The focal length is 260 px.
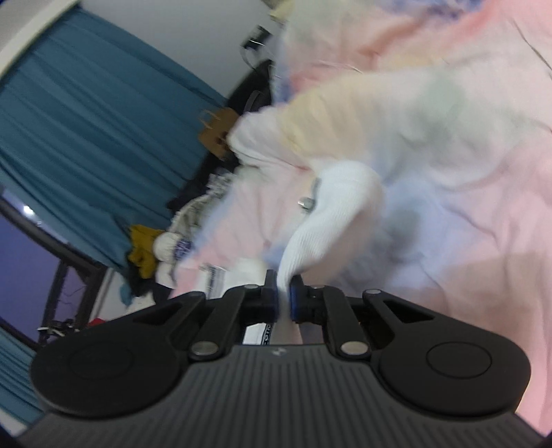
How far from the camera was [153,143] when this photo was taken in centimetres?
152.9

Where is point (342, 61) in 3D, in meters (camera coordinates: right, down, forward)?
(0.124, -0.314, 0.440)

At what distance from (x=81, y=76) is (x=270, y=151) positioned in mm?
1772

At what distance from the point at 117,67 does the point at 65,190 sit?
0.94 meters

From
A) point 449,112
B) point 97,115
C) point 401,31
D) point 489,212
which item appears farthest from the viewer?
point 97,115

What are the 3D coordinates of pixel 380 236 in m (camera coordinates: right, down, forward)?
(0.114, 0.022, 0.281)

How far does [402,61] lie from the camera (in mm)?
354

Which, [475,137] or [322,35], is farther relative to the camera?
[322,35]

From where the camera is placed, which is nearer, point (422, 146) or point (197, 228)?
point (422, 146)

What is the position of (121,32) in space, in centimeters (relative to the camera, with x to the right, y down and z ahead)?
(-123.9, -143.8, 130.8)

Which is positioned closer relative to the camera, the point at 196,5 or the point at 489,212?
the point at 489,212

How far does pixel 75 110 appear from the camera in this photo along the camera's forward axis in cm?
120.9

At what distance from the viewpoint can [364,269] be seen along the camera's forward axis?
0.27m

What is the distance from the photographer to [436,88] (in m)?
0.23

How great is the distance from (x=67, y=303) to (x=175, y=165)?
4.554 feet

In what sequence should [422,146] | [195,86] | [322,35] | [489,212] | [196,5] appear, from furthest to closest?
[195,86]
[196,5]
[322,35]
[422,146]
[489,212]

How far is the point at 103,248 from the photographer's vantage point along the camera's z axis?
1282 millimetres

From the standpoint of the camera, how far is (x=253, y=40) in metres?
1.15

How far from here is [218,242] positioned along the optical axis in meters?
0.55

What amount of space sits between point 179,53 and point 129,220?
4.023ft

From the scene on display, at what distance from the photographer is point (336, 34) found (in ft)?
1.34

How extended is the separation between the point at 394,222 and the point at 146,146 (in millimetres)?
1673

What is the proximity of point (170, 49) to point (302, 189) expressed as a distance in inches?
68.95
